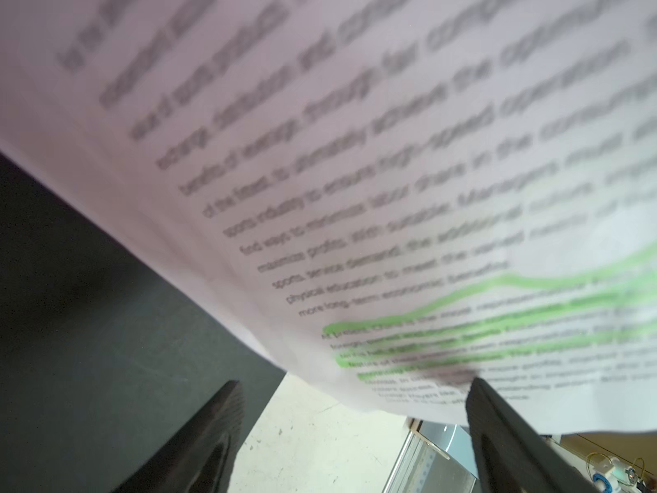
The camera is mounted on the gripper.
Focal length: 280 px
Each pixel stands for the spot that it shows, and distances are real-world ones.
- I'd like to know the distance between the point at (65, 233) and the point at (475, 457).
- Around 15 centimeters
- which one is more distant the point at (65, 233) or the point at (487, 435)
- The point at (65, 233)
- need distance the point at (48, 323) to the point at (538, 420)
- Around 18 centimeters
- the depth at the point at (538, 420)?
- Around 10 centimeters
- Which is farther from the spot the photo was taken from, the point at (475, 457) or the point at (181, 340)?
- The point at (181, 340)
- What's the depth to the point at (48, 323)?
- Around 10 centimeters
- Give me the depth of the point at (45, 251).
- Around 10 centimeters
